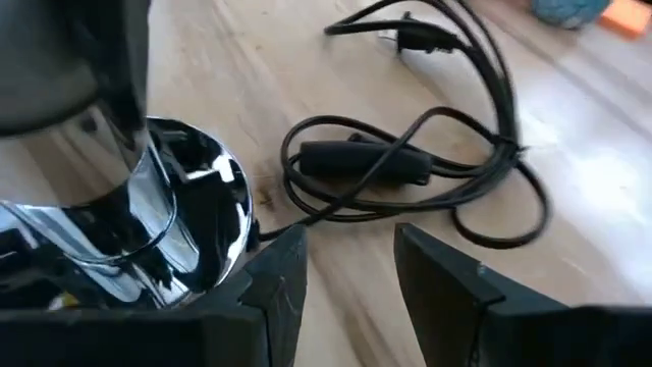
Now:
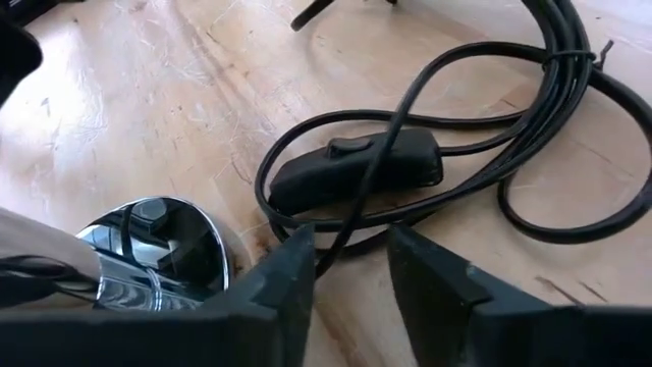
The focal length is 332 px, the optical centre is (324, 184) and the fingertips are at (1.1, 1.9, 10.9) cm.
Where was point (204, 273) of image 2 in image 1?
[224, 197]
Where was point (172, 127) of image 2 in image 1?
[173, 64]
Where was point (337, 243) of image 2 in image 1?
[328, 209]
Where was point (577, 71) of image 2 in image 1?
[512, 154]
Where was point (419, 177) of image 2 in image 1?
[403, 178]
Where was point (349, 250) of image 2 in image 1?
[339, 215]
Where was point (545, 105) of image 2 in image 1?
[493, 168]
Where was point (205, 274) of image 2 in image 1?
[225, 198]
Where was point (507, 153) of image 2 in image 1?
[464, 188]
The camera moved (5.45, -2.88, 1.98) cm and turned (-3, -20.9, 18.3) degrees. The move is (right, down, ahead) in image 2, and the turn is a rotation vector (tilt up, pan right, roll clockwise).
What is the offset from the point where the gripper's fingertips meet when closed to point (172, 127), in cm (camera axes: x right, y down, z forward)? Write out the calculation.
In image 1: (173, 64)
Lens distortion: small
With the camera's turn undone = (173, 64) rotated by (3, 20.9, -18.3) degrees = (271, 89)
Parallax in x = 271 - 172 = 99 px
Pixels from centre = 271 - 324 = -53 px
Depth = (focal length * move right - pixels from centre * move ahead) / parallax = (332 * 5.45 - (-53) * 1.98) / 99 = (1809.4 - (-104.94)) / 99 = 1914.34 / 99 = 19.3 cm
Right of the camera = (x - centre x) * depth / focal length = (172 - 324) * 19.3 / 332 = -8.8 cm
Down from the camera = (y - centre y) * depth / focal length = (127 - 184) * 19.3 / 332 = -3.3 cm
From the fingertips = (right, down, depth) - fingertips = (-8.8, -3.3, 19.3) - (1.1, 1.9, 10.9) = (-9.9, -5.2, 8.4) cm
If I closed now, would that point be between the fingertips? no
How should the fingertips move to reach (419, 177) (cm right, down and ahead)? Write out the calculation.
In image 1: (403, 178)
Lens distortion: small
With the camera's turn undone = (403, 178) rotated by (3, 20.9, -18.3) degrees = (538, 108)
Parallax in x = 538 - 419 = 119 px
Pixels from centre = 538 - 324 = 214 px
Depth = (focal length * move right - pixels from centre * move ahead) / parallax = (332 * 5.45 - 214 * 1.98) / 119 = (1809.4 - 423.72) / 119 = 1385.68 / 119 = 11.6 cm
Right of the camera = (x - centre x) * depth / focal length = (419 - 324) * 11.6 / 332 = 3.3 cm
Down from the camera = (y - centre y) * depth / focal length = (177 - 184) * 11.6 / 332 = -0.2 cm
From the fingertips = (right, down, depth) - fingertips = (3.3, -0.2, 11.6) - (1.1, 1.9, 10.9) = (2.2, -2.1, 0.7) cm
If I closed now, would that point be between the fingertips? maybe
